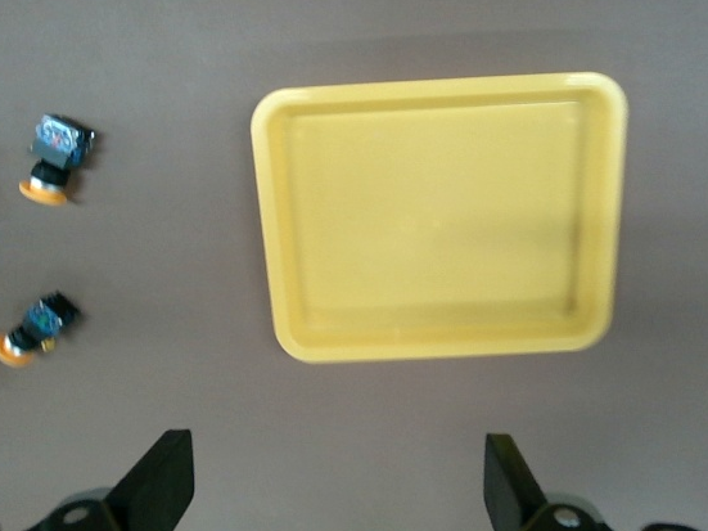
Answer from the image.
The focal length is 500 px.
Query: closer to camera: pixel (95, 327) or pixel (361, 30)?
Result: pixel (361, 30)
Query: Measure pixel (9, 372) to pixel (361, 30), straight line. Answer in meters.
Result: 0.530
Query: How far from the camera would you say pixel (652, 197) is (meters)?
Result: 0.470
